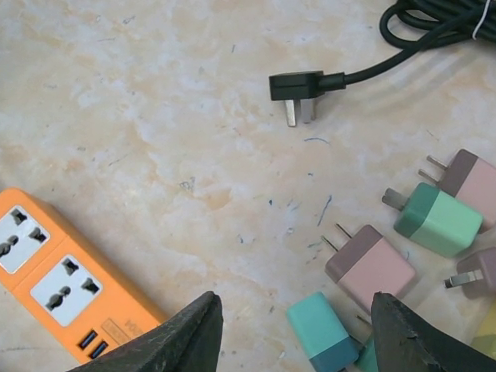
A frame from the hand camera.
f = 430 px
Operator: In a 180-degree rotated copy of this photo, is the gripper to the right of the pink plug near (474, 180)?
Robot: Yes.
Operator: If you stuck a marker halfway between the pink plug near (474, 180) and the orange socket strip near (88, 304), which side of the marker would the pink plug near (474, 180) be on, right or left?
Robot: Right.
